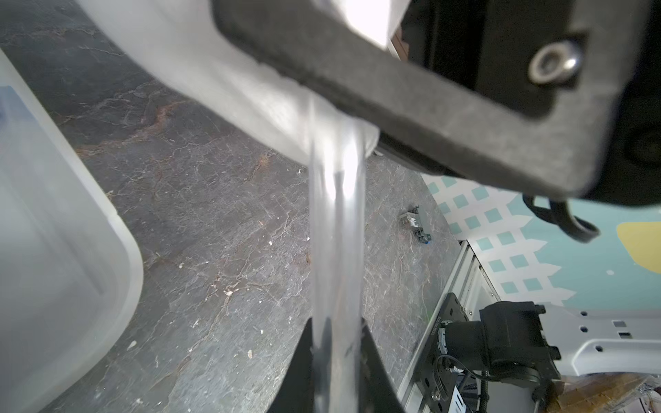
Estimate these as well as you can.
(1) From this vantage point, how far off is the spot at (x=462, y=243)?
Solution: approx. 61.4cm
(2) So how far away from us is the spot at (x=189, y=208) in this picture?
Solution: approx. 22.4cm
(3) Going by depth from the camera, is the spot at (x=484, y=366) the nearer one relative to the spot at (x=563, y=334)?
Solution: no
